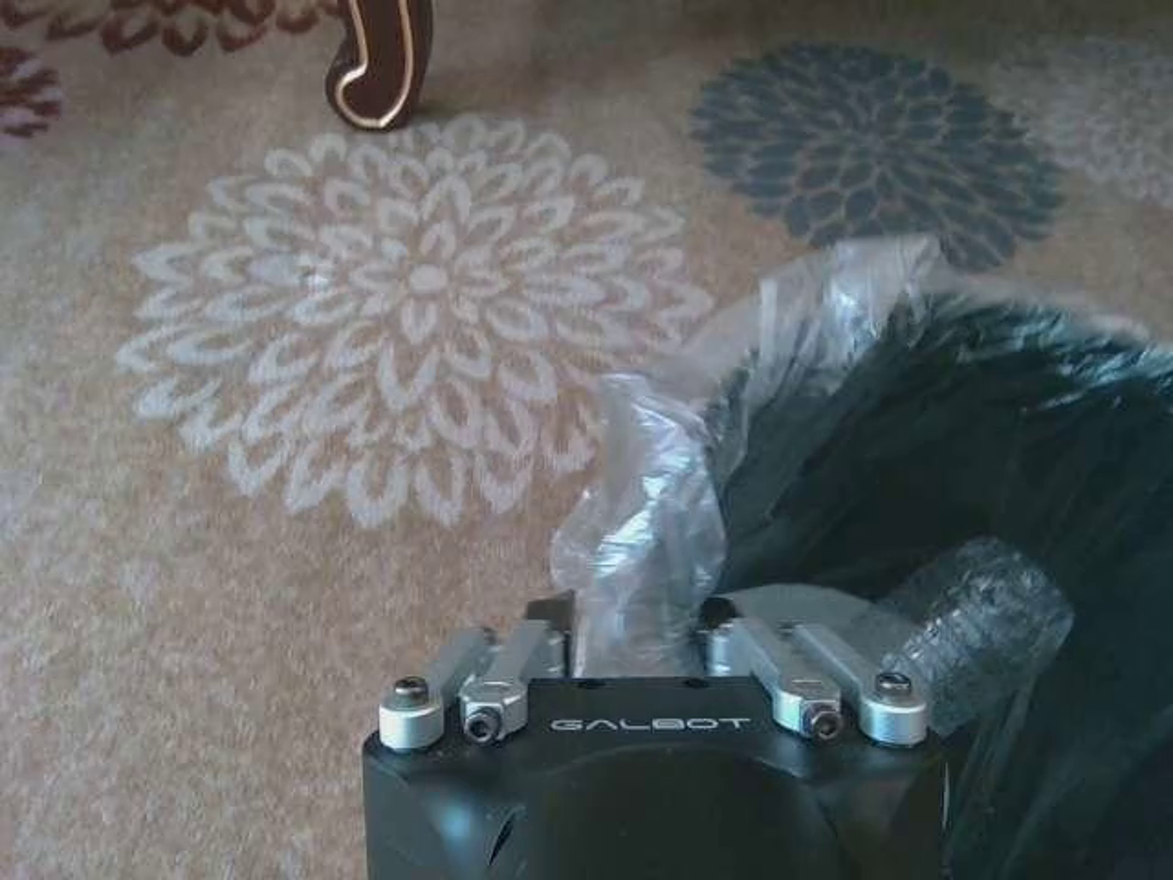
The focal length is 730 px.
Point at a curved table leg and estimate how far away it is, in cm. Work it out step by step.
Pixel: (380, 63)
Edge pixels: (338, 51), (424, 70)
Size in pixels = √((424 − 338)² + (70 − 51)²) = 88 px
Real size ≈ 7.8 cm
Depth = focal length × real size ÷ size in pixels = 730 × 7.8 ÷ 88 = 64.7 cm
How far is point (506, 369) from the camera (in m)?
0.540
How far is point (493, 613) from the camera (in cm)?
43.8
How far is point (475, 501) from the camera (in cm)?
47.8
